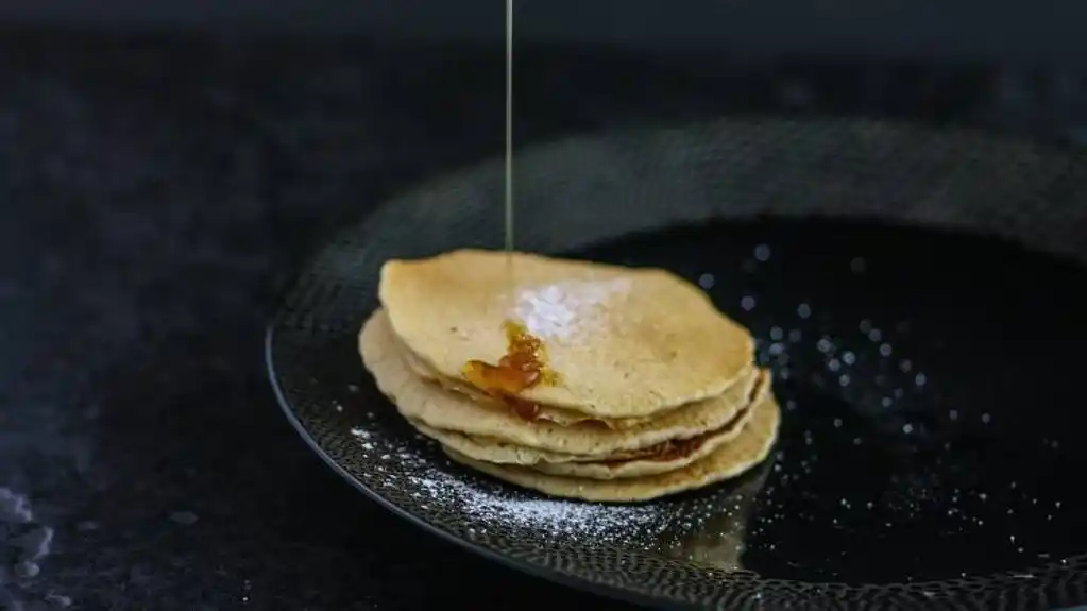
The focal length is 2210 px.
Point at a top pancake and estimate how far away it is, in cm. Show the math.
Location: (575, 328)
Edges: (379, 289), (748, 361)
Apparent size = √((748 - 379)² + (361 - 289)²) = 376 px
Physical size ≈ 10.7 cm
Depth = focal length · physical size / apparent size = 2210 · 10.7 / 376 = 62.9 cm
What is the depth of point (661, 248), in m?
0.723
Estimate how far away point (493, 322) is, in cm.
62.5
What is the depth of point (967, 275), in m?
0.710
